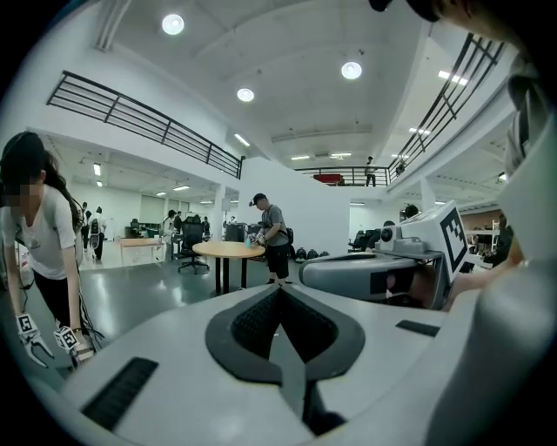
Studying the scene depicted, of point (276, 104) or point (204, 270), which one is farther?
point (276, 104)

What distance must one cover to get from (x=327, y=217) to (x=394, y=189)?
2.96 meters

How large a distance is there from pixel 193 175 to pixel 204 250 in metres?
3.14

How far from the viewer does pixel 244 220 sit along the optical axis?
4723 mm

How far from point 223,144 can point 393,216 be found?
7749 millimetres

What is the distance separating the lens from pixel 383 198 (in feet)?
15.06

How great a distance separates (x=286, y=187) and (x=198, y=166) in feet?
9.60

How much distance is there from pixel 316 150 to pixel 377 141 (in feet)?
10.82

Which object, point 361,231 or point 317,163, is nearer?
point 361,231

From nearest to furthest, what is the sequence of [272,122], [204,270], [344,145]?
[204,270], [272,122], [344,145]

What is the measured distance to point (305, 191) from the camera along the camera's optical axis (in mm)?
4228

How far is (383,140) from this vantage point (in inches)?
177.57

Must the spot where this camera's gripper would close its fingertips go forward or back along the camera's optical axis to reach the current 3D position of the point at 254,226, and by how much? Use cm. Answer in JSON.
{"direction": "forward", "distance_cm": 396.9}

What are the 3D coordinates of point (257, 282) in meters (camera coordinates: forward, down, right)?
(2.386, 1.214, -0.435)

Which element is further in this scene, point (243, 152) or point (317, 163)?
point (317, 163)

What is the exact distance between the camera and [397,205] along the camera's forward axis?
15.348ft

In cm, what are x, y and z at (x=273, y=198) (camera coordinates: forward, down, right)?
(447.3, -74.8, -20.6)

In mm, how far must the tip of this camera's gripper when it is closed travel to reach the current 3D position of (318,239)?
4077

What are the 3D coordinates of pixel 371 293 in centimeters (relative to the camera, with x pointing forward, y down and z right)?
(8.3, 5.8, 7.2)

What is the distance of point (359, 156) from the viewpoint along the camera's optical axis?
6.32 meters

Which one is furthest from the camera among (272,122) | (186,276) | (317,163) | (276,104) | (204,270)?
(317,163)

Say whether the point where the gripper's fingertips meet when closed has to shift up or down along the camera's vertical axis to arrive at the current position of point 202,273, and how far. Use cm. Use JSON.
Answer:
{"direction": "down", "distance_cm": 110.3}

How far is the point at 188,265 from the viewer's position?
250.8cm

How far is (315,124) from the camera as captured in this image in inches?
200.45

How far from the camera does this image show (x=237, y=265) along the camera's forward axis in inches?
132.40

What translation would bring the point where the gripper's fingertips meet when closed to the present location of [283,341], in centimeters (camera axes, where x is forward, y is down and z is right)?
(92.3, 114.7, 2.7)

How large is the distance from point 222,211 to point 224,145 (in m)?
2.77
